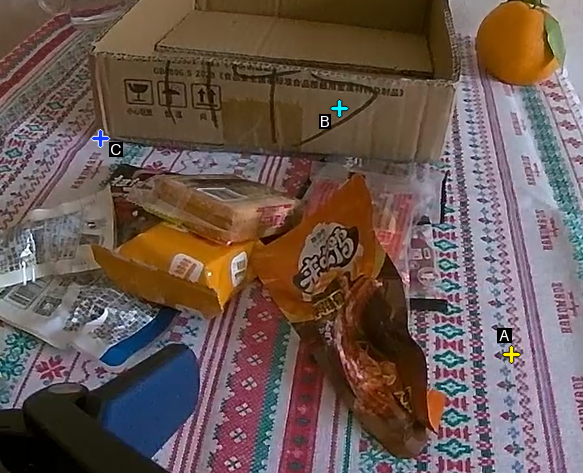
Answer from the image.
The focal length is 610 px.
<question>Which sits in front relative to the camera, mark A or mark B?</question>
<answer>Mark A.</answer>
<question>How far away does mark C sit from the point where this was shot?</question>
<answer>Close to 17.3 inches.</answer>
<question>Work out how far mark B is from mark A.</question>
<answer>Around 7.5 inches, point to point.</answer>
